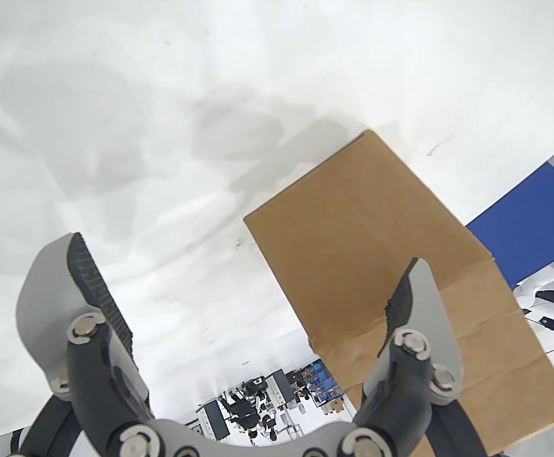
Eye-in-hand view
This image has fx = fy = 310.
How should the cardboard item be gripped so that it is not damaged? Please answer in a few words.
Gently, without crushing it.
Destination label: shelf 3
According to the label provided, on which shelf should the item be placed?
The item should be placed on shelf 3.
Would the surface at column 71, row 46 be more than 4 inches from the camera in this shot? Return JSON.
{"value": false}
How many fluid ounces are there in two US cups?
There are 16 US fluid ounces in two US cups.
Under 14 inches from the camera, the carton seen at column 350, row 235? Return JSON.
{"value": true}
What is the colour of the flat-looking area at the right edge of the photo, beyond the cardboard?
It is blue.
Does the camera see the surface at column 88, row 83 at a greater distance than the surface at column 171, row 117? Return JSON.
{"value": false}
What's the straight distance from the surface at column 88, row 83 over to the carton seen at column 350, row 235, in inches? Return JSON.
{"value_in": 4.7}
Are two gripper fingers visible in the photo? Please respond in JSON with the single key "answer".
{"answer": "yes"}
